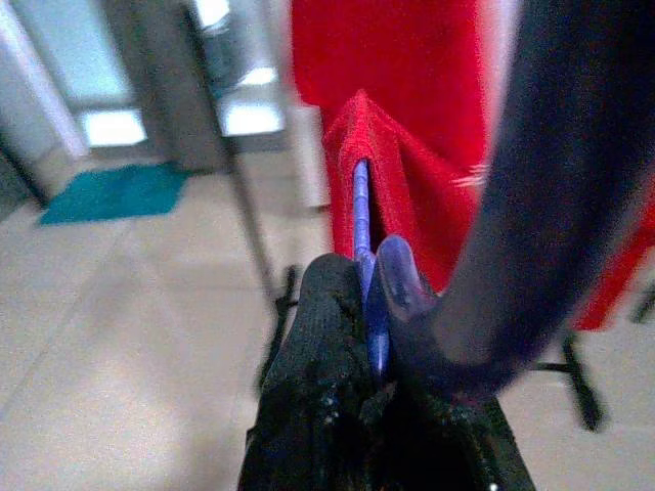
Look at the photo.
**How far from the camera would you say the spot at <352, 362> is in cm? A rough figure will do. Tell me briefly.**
It's roughly 6 centimetres from the lens.

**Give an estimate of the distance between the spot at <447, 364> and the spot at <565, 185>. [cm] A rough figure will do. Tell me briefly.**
Straight line: 3 centimetres.

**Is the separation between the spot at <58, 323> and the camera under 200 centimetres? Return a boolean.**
true

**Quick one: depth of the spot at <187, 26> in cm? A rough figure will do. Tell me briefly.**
I'd say 56 centimetres.

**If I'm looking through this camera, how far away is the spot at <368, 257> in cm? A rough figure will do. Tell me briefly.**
About 10 centimetres from the camera.

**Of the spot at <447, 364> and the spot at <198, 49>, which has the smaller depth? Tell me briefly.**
It's the spot at <447, 364>.

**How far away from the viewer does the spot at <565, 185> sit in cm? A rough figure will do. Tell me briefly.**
It's about 5 centimetres away.

